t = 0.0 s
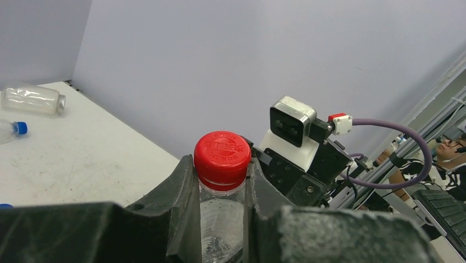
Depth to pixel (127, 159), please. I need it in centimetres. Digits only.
68.7
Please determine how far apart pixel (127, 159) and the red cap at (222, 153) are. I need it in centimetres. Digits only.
63.8
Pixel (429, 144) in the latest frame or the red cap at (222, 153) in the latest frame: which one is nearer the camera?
red cap at (222, 153) in the latest frame
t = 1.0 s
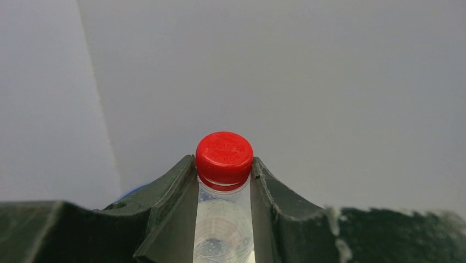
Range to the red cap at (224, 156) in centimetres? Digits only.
12.6
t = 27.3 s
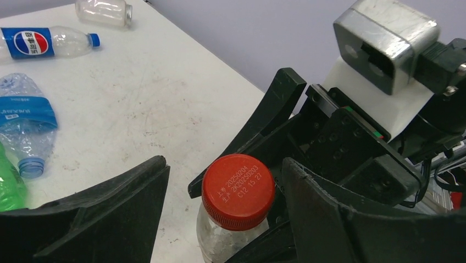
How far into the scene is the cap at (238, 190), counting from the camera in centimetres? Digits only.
12.0
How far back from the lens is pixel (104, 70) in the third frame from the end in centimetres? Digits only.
82.3
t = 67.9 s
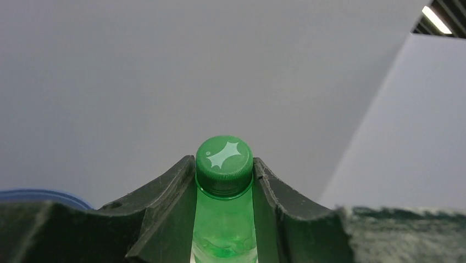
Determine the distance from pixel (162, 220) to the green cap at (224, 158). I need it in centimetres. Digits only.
5.3
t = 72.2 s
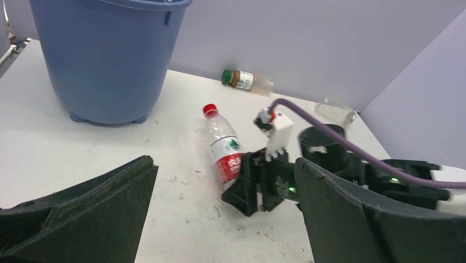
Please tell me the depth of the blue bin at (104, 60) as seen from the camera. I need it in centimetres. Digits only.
35.6
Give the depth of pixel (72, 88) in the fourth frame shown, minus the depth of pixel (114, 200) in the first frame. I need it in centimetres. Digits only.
-9.5
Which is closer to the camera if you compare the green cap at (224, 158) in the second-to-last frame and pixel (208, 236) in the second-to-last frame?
green cap at (224, 158) in the second-to-last frame
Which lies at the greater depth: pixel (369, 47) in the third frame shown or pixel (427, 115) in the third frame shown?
pixel (427, 115) in the third frame shown
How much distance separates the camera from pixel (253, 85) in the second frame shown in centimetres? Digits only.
48.4
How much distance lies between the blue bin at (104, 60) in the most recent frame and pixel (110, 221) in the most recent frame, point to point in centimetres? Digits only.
33.1
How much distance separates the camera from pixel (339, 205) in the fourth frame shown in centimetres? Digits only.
92.3
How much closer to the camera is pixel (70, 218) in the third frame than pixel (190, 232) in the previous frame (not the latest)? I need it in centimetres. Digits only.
5.9
